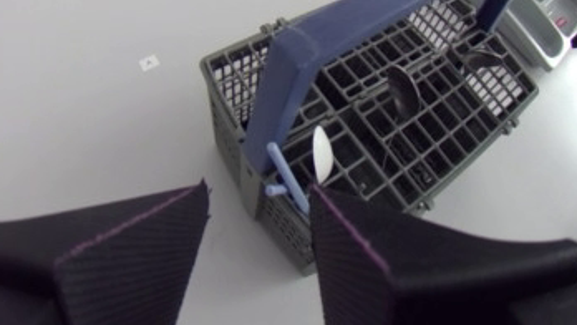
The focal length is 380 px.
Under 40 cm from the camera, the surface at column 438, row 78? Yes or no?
yes
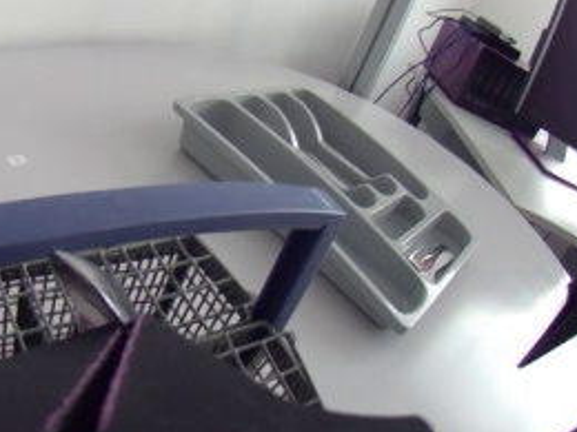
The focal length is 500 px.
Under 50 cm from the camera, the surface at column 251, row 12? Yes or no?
no
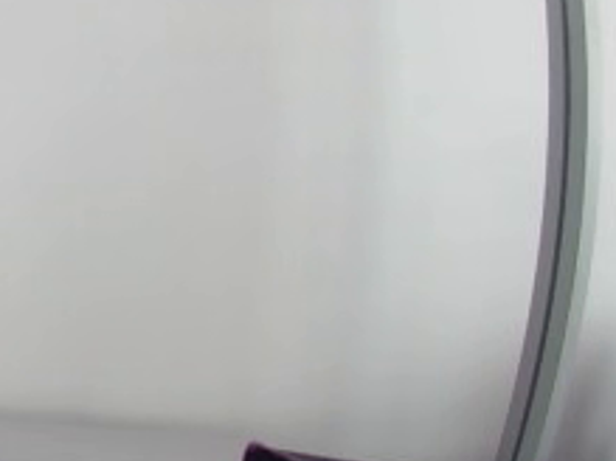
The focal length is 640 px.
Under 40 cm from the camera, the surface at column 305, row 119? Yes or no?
no
